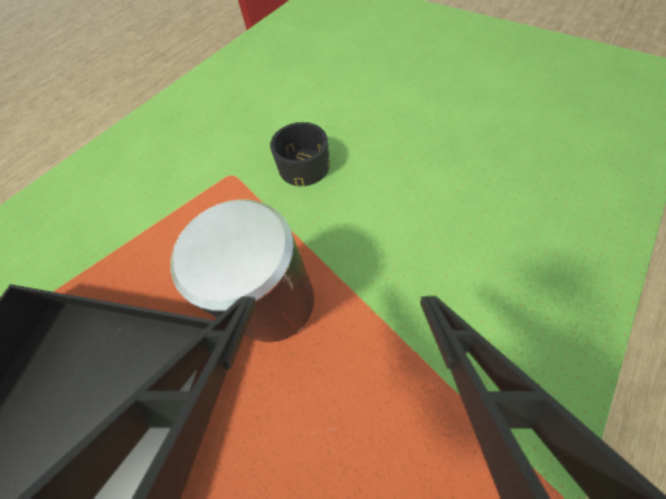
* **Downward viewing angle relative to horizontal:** 62°
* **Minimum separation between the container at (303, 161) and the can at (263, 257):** 99 mm
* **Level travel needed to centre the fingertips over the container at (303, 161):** 210 mm
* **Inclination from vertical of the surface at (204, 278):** 90°
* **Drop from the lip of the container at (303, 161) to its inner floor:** 34 mm
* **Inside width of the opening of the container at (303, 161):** 54 mm
